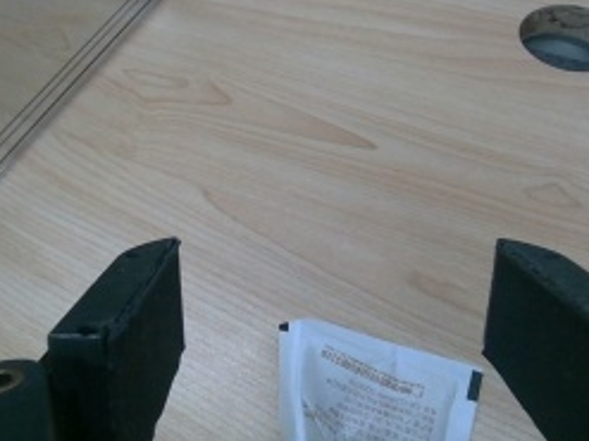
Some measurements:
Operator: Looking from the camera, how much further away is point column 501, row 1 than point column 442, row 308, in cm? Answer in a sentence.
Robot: With point column 442, row 308 set to zero depth, point column 501, row 1 sits at 9.0 cm.
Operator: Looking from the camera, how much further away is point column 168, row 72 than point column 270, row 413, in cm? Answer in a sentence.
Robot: With point column 270, row 413 set to zero depth, point column 168, row 72 sits at 9.2 cm.
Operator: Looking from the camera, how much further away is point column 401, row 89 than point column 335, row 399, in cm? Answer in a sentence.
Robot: With point column 335, row 399 set to zero depth, point column 401, row 89 sits at 8.4 cm.
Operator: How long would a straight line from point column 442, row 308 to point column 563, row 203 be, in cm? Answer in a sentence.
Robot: The segment joining point column 442, row 308 and point column 563, row 203 has a length of 6.9 cm.
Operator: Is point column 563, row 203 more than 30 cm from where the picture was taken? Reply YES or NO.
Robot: NO
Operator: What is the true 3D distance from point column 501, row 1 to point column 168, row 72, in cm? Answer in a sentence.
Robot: Point column 168, row 72 lies at a distance from point column 501, row 1 of about 17.5 cm.
